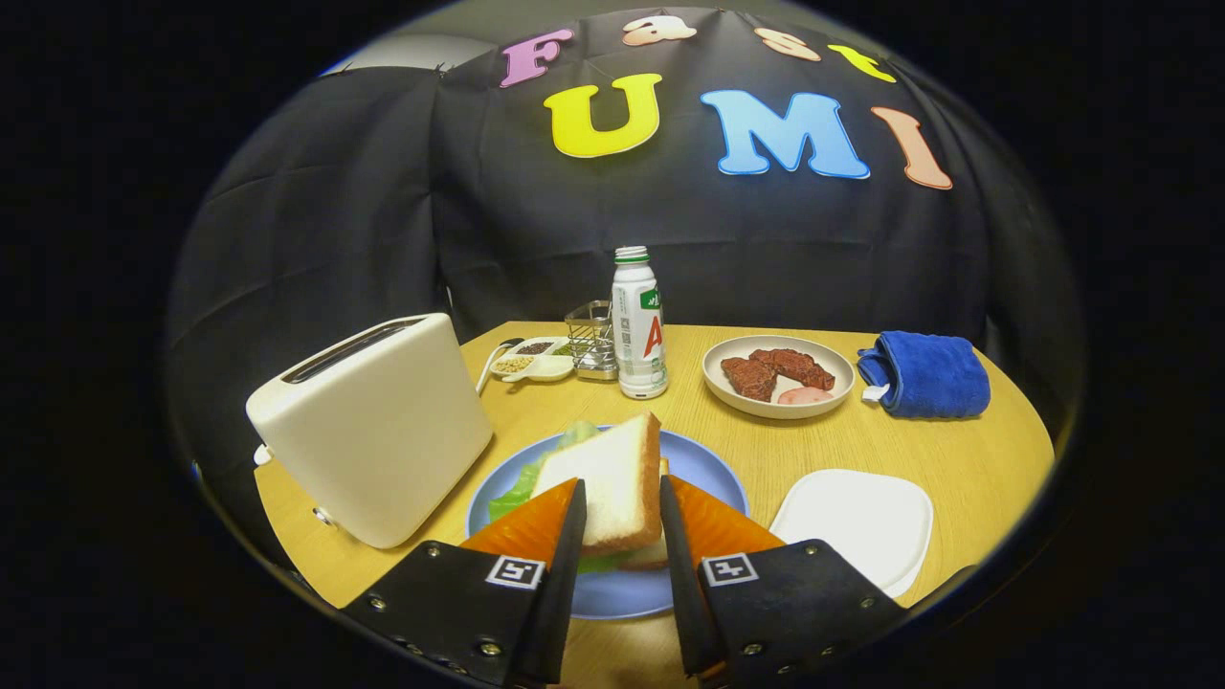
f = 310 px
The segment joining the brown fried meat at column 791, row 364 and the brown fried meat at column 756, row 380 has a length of 8.0 centimetres.
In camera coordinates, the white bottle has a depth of 33.8 centimetres.
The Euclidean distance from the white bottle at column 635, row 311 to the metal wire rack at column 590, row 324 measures 9.8 centimetres.
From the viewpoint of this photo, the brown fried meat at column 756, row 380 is 35.5 centimetres away.
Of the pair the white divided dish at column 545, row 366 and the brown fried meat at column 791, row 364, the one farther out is the white divided dish.
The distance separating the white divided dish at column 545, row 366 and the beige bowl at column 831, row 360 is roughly 42.6 centimetres.
